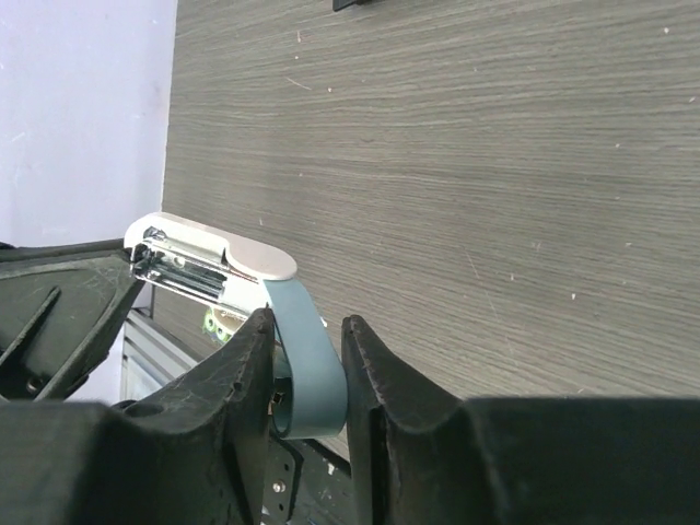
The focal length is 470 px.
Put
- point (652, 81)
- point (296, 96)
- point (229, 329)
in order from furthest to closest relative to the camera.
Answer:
point (229, 329)
point (296, 96)
point (652, 81)

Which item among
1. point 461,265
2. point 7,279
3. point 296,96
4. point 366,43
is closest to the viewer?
point 7,279

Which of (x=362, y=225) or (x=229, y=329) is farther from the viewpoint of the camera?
(x=229, y=329)

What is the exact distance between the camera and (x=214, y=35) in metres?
0.498

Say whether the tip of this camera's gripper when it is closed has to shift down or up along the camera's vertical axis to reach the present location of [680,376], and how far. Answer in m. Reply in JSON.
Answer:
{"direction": "down", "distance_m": 0.032}

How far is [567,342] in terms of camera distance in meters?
0.257

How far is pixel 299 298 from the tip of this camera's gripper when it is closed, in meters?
0.009

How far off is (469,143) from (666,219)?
4.45 inches

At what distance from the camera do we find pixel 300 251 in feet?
1.333

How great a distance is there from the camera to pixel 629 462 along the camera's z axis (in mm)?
32

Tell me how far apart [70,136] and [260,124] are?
28.5cm

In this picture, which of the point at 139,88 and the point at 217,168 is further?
the point at 139,88

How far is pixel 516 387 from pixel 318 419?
19.0 centimetres

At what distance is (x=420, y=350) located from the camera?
322mm

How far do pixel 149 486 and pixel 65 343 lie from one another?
0.155 metres

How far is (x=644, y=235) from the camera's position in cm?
23.3

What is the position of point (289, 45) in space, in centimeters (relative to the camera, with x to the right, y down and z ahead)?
(-5.4, -19.0, 41.3)

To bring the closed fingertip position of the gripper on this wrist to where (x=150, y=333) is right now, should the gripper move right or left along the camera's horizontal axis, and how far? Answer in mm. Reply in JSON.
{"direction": "left", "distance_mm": 257}

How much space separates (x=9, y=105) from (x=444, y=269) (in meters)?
0.520

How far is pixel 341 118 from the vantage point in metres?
0.369

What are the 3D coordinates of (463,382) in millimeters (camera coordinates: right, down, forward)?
(70, 75, 300)

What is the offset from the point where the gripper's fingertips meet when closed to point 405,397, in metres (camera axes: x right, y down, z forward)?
(0.023, 0.003, -0.067)

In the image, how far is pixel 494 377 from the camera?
286mm

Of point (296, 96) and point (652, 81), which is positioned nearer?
point (652, 81)

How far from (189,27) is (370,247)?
1.235 ft

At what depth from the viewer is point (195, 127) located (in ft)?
1.738

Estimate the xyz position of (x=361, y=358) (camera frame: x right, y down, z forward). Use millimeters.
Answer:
(2, 21, 103)
